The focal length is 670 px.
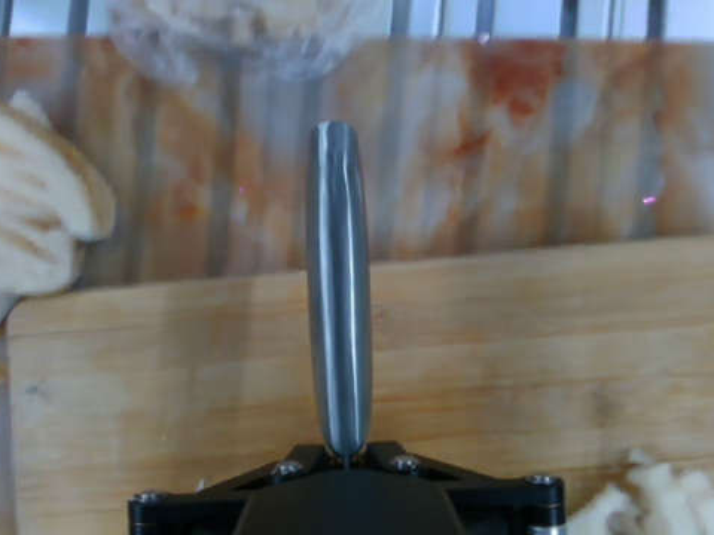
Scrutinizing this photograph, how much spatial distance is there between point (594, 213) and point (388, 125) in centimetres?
10.6

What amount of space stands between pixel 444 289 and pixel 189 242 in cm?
12.6

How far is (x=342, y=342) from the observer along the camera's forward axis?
0.16 meters

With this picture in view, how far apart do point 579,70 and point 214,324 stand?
0.21 m

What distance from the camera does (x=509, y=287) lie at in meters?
0.30

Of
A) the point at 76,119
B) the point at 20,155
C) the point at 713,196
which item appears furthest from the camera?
the point at 76,119

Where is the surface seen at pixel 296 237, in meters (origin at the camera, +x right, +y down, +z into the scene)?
(-0.029, -0.015, 0.326)

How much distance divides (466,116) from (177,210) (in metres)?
0.15

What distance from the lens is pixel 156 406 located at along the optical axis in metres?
0.31

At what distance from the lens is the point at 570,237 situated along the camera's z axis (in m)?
0.32

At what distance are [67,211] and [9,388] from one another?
8.8 cm

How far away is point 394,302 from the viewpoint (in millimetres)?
303

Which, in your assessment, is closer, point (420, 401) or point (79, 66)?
point (420, 401)

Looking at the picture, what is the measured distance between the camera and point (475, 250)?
320 mm

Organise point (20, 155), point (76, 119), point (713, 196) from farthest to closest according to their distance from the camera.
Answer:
point (76, 119) > point (713, 196) > point (20, 155)

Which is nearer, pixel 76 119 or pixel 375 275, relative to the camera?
pixel 375 275

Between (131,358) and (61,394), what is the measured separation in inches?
1.44

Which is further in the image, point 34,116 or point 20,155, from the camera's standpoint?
point 34,116

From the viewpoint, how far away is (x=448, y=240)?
32.1 cm

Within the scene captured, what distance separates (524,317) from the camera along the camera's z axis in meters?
0.30

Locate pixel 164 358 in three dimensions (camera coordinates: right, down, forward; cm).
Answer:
(-8.8, 4.2, 30.7)

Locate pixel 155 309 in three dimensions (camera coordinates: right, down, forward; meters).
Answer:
(-0.093, 0.020, 0.309)

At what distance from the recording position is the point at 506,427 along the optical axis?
0.975 feet
